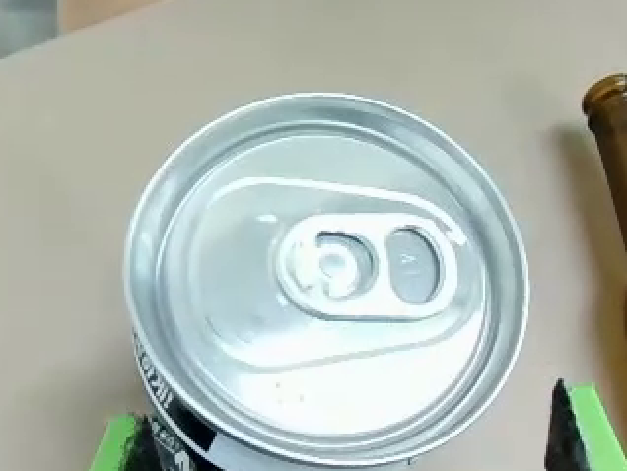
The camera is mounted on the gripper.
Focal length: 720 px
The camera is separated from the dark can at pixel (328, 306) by nine centimetres.
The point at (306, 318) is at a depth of nine centimetres.
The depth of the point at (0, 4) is one hundred thirty-nine centimetres.
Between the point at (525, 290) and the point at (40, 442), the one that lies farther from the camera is the point at (40, 442).
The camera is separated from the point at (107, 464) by twelve centimetres.
